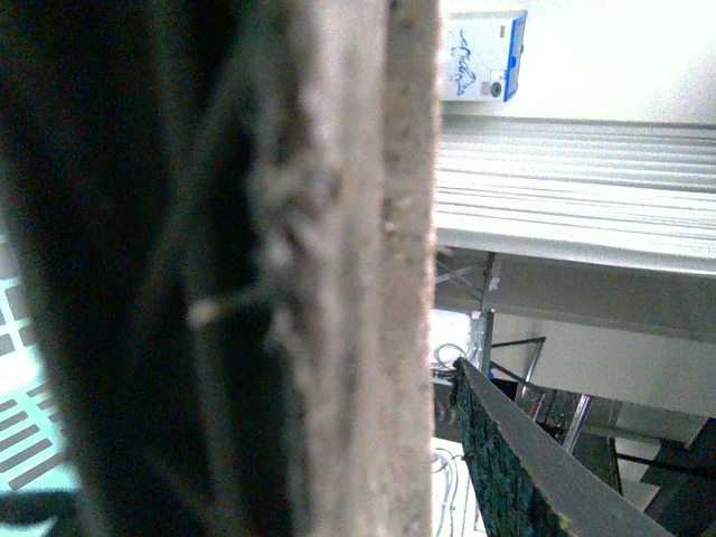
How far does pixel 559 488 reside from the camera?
0.066 m

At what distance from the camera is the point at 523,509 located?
0.229 feet

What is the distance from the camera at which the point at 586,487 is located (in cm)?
6.6

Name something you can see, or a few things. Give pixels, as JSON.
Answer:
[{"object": "blurred grey-brown bar", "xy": [347, 280]}]

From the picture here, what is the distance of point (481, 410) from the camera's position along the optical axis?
86 millimetres
